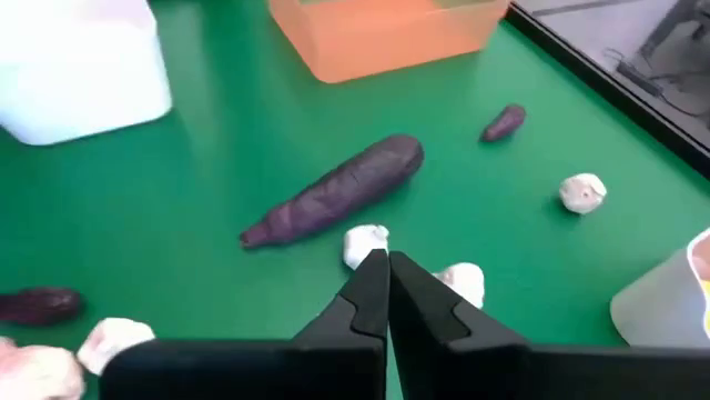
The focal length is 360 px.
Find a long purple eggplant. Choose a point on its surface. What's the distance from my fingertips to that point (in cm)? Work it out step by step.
Where the fingertips would meet: at (392, 262), depth ≈ 10.9 cm
Long purple eggplant: at (381, 168), depth ≈ 27.9 cm
Ahead = object depth − fingertip depth = 27.9 − 10.9 = 17.0 cm
Right of the fingertips ≈ 0.8 cm
Down from the fingertips ≈ -4.4 cm
Total distance = √(ahead² + right² + down²) = √(17.0² + 0.8² + (-4.4)²) = 17.6 cm
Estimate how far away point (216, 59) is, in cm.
39.5
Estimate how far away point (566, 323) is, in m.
0.26
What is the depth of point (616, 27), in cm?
234.8
